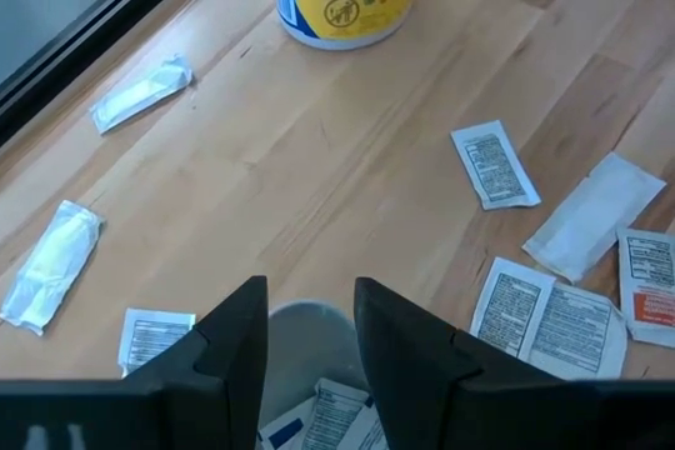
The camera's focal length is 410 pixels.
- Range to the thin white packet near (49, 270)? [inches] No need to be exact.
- about 11 inches
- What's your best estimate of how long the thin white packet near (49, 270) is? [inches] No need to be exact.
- about 3 inches
